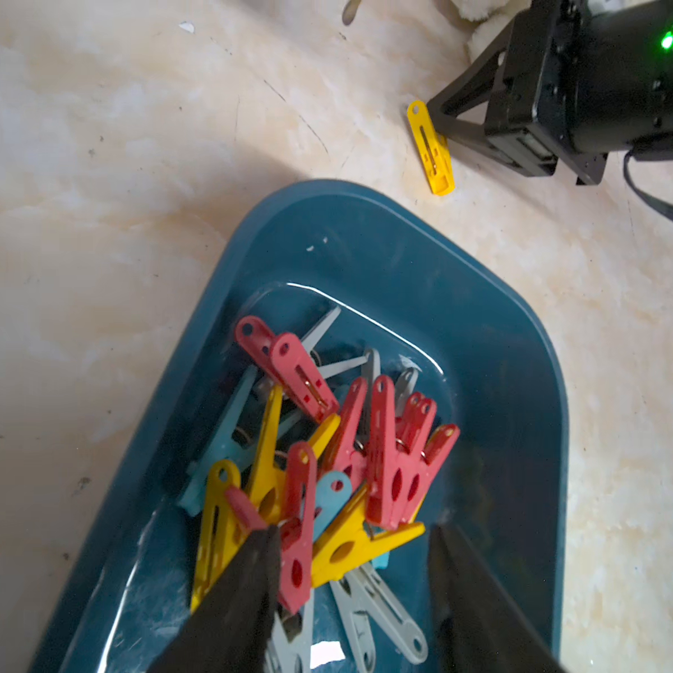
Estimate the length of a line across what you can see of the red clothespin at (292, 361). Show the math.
True span ≈ 1.6 cm
Endpoints: (274, 379), (306, 348)
Span in the image = √((306 - 274)² + (379 - 348)²) = 45 px
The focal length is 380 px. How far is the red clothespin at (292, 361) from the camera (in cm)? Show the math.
Depth = focal length × true span / span in the image = 380 × 1.6 / 45 = 13.5 cm
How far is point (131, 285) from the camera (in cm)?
15.2
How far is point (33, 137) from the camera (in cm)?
14.5
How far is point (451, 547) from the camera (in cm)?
8.3
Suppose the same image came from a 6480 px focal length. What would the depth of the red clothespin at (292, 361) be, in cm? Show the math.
Depth = focal length × true span / span in the image = 6480 × 1.6 / 45 = 230.4 cm
